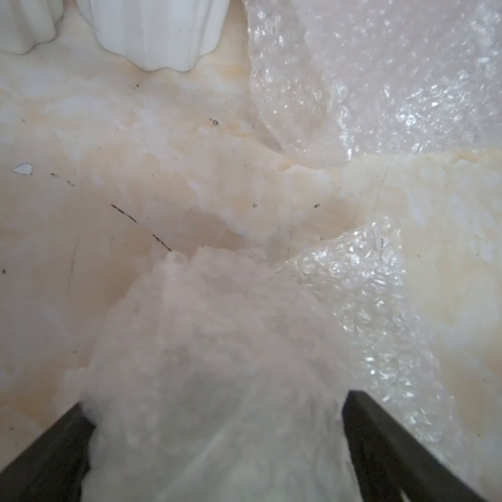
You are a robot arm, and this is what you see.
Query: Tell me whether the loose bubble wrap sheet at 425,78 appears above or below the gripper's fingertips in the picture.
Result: above
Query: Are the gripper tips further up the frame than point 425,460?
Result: yes
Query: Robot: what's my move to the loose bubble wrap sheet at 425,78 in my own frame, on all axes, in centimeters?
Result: right by 11.0, then up by 9.6, then forward by 11.2
